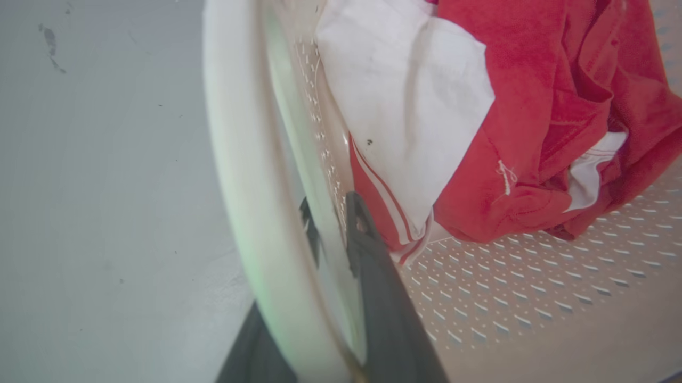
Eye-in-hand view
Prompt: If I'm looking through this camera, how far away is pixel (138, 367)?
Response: I'd estimate 251 mm.

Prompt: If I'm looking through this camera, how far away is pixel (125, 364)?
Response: I'd estimate 250 mm.

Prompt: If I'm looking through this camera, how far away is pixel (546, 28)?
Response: I'd estimate 157 mm.

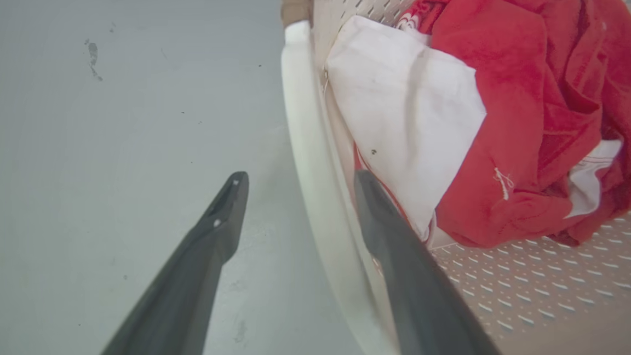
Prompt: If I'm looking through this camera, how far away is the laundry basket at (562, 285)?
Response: I'd estimate 176 mm.

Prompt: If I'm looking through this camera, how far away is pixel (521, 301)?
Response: I'd estimate 171 mm.

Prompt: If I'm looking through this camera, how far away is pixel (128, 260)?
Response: I'd estimate 270 mm.

